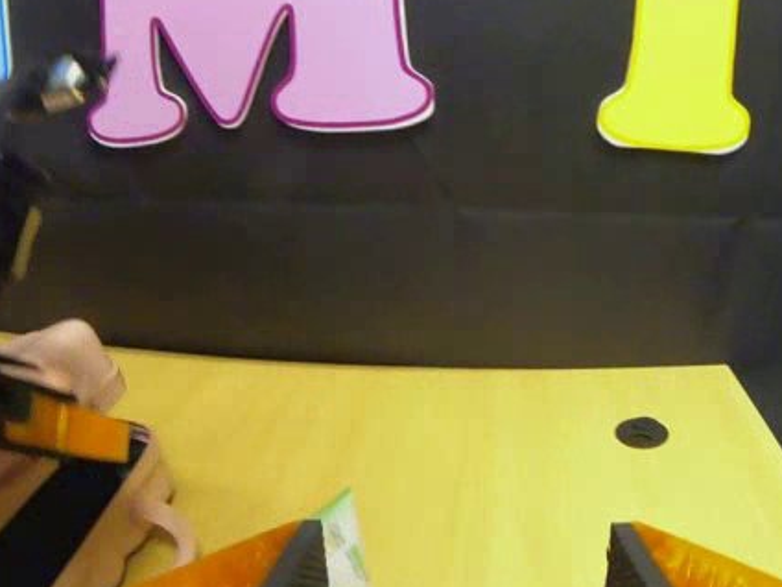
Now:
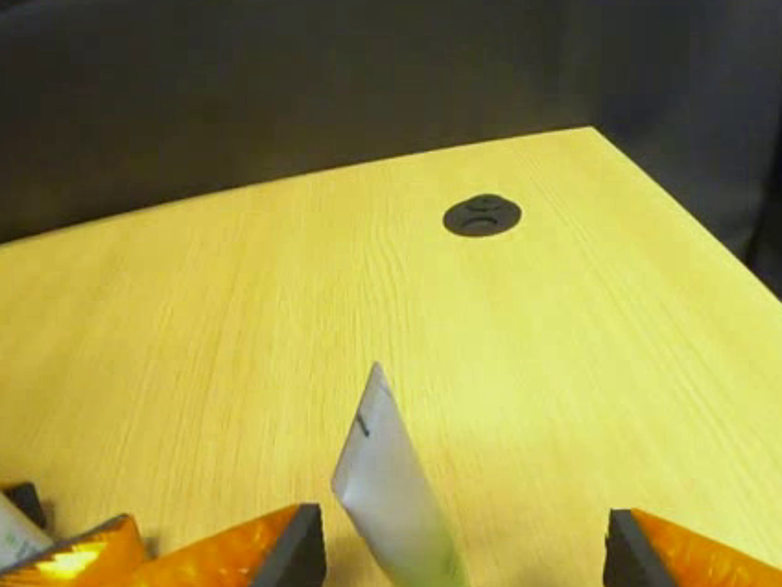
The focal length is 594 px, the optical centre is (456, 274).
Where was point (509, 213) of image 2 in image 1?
[660, 433]
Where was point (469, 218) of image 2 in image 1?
[632, 433]
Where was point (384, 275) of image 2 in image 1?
[571, 465]
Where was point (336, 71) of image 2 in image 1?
[558, 303]
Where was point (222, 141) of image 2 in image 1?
[460, 334]
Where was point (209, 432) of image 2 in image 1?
[450, 551]
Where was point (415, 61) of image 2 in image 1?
[615, 305]
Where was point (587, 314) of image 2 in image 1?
[696, 514]
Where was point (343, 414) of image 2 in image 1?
[540, 553]
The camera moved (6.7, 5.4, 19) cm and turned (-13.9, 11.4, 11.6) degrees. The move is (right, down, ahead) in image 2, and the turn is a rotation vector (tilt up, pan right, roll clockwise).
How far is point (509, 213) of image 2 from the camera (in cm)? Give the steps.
In image 1: (660, 433)
Lens distortion: too large to triangulate
Estimated depth ≈ 40.8 cm
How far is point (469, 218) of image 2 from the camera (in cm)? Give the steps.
In image 1: (632, 433)
Lens distortion: too large to triangulate
Estimated depth ≈ 40.9 cm
